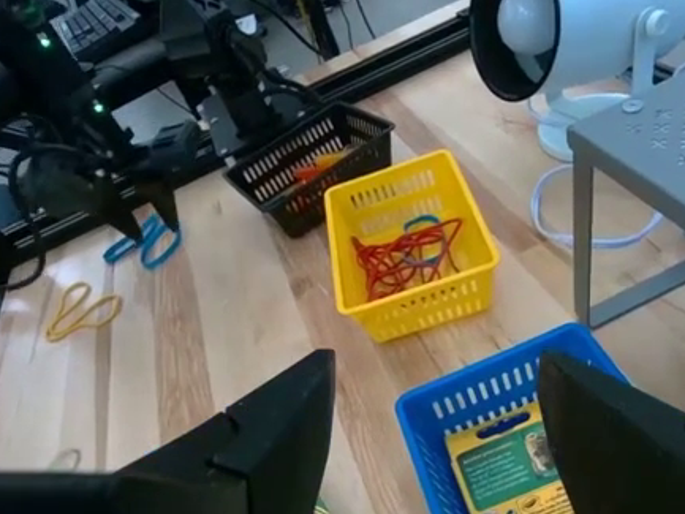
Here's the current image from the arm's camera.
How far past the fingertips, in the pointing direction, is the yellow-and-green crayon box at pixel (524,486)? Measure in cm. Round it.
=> Approximately 12 centimetres
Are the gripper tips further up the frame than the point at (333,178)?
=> No
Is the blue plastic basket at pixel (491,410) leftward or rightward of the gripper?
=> Right
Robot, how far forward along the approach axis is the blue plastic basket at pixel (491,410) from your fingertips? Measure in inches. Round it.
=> Approximately 6 inches
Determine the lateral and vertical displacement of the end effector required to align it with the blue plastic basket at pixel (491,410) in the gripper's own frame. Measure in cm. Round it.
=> Right 5 centimetres, down 12 centimetres
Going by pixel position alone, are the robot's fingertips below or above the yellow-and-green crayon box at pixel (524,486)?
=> Above
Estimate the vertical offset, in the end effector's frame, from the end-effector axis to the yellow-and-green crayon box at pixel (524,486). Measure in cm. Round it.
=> Down 14 centimetres
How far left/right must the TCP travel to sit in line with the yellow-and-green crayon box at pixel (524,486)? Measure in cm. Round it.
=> Right 6 centimetres
